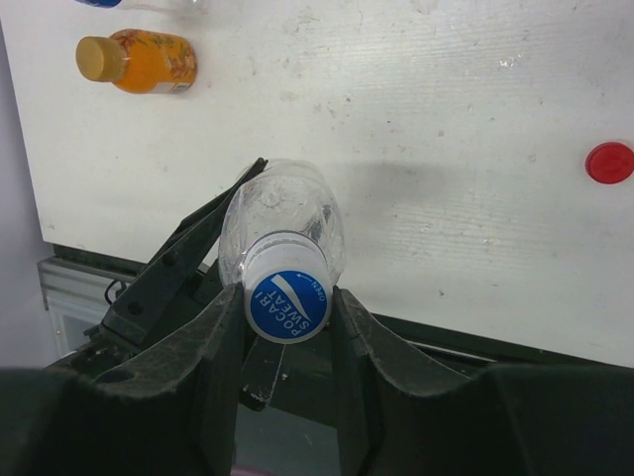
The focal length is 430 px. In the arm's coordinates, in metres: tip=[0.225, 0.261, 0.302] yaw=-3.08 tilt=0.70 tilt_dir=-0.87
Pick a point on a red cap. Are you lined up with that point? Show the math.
Red cap: at (611, 159)
Where the gripper would land if it went straight down: (434, 165)
Gap right in the image ≈ 0.134 m
Gap up in the image ≈ 0.017 m
Image right, in the arm's axes = (cos(yaw), sin(yaw)) = (cos(-3.08), sin(-3.08)) = (-0.998, -0.062)
Image up, in the arm's axes = (-sin(yaw), cos(yaw)) = (0.062, -0.998)
Move = gap right · image right + gap up · image up = 0.134 · (-0.998, -0.062) + 0.017 · (0.062, -0.998) = (-0.133, -0.025) m
New position = tip + move = (0.225, 0.261) + (-0.133, -0.025) = (0.092, 0.236) m
Distance to move = √((-0.133)² + (-0.025)²) = 0.135 m
Lined up (within 0.02 m)? 0.135 ≥ 0.02, so no
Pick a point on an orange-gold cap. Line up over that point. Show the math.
Orange-gold cap: at (98, 50)
Where the gripper would land if it went straight down: (434, 165)
Gap right in the image ≈ -0.288 m
Gap up in the image ≈ 0.101 m
Image right, in the arm's axes = (cos(yaw), sin(yaw)) = (cos(-3.08), sin(-3.08)) = (-0.998, -0.062)
Image up, in the arm's axes = (-sin(yaw), cos(yaw)) = (0.062, -0.998)
Move = gap right · image right + gap up · image up = -0.288 · (-0.998, -0.062) + 0.101 · (0.062, -0.998) = (0.294, -0.083) m
New position = tip + move = (0.225, 0.261) + (0.294, -0.083) = (0.519, 0.178) m
Distance to move = √(0.294² + (-0.083)²) = 0.305 m
Lined up before moving (within 0.02 m)? 0.305 ≥ 0.02, so no
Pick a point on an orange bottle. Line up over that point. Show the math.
Orange bottle: at (142, 59)
Where the gripper would land if it went straight down: (434, 165)
Gap right in the image ≈ -0.276 m
Gap up in the image ≈ 0.094 m
Image right, in the arm's axes = (cos(yaw), sin(yaw)) = (cos(-3.08), sin(-3.08)) = (-0.998, -0.062)
Image up, in the arm's axes = (-sin(yaw), cos(yaw)) = (0.062, -0.998)
Move = gap right · image right + gap up · image up = -0.276 · (-0.998, -0.062) + 0.094 · (0.062, -0.998) = (0.281, -0.077) m
New position = tip + move = (0.225, 0.261) + (0.281, -0.077) = (0.506, 0.184) m
Distance to move = √(0.281² + (-0.077)²) = 0.291 m
Lined up before moving (within 0.02 m)? 0.291 ≥ 0.02, so no
